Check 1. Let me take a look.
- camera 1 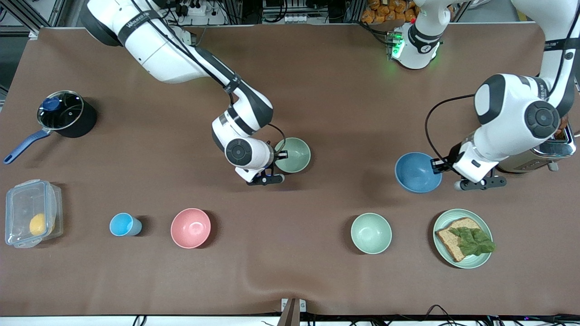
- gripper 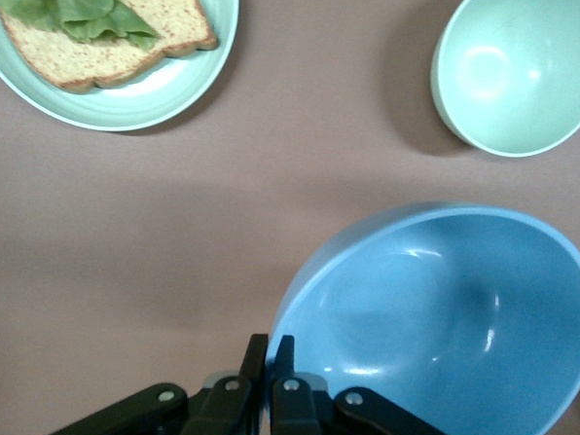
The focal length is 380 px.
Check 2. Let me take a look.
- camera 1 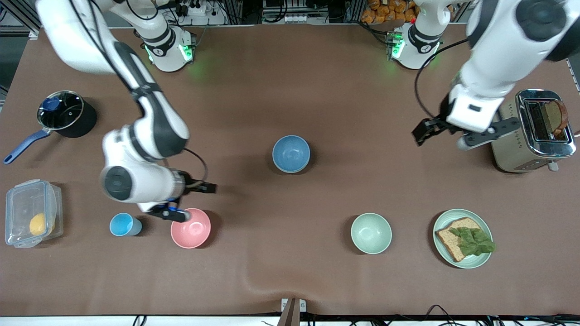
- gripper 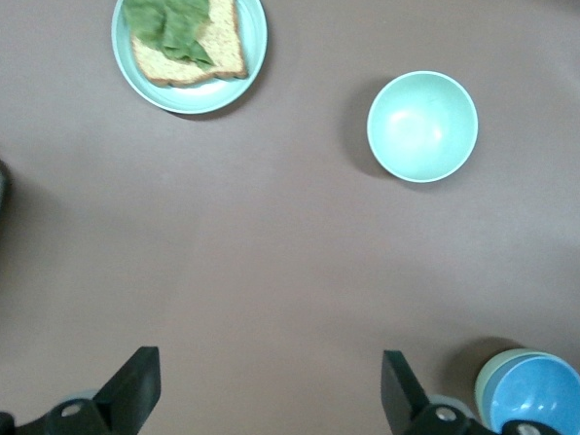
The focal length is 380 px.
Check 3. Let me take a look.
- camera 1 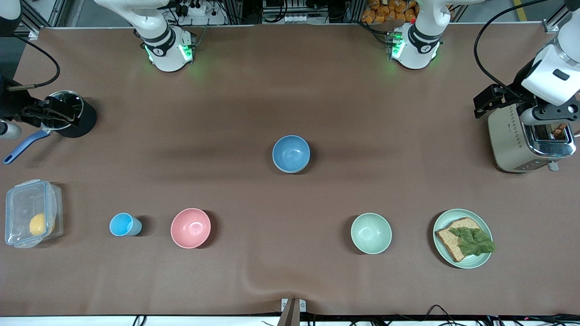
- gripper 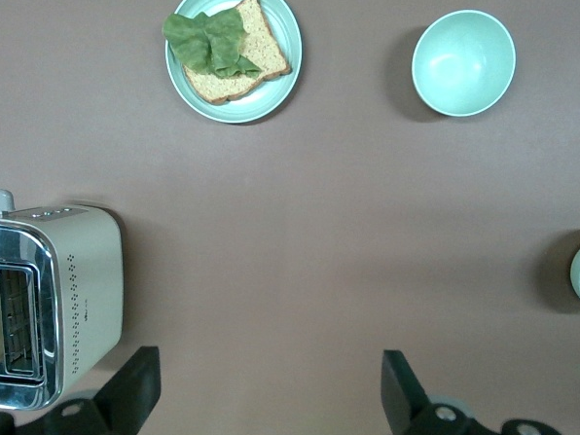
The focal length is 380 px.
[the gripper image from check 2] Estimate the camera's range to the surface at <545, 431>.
3.6 in
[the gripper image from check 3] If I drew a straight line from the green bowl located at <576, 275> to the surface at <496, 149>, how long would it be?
8.5 in
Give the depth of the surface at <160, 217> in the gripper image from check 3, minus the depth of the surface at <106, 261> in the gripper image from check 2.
3.2 in
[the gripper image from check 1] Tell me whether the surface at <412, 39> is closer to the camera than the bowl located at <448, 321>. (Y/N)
N
